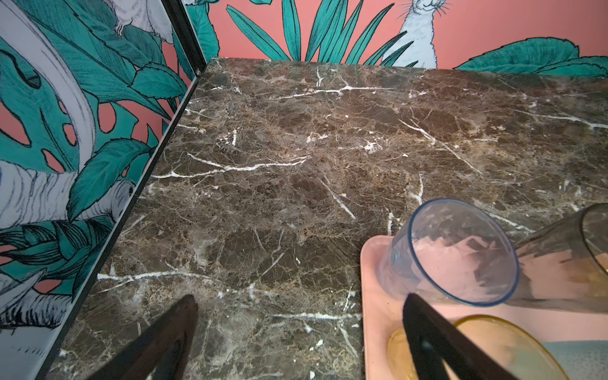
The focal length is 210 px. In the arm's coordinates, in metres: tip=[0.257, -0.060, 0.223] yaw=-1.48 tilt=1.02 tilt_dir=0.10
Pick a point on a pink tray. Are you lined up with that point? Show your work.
Pink tray: pixel (552, 326)
Going straight down, the gripper lands at: (296, 318)
Error right in the picture ≈ 0.311 m
Error up in the picture ≈ -0.009 m
Picture right, in the arm's axes = (cos(yaw), sin(yaw)) = (cos(-1.48), sin(-1.48)) = (0.091, -0.996)
Picture up, in the arm's axes = (-sin(yaw), cos(yaw)) = (0.996, 0.091)
Move = error right × picture right + error up × picture up = 0.311 × (0.091, -0.996) + (-0.009) × (0.996, 0.091) = (0.019, -0.311) m
Goal = tip + move = (0.257, -0.060) + (0.019, -0.311) = (0.276, -0.371) m
Distance to move = √(0.019² + (-0.311)²) = 0.312 m
Lined up (within 0.02 m)? 0.312 ≥ 0.02, so no
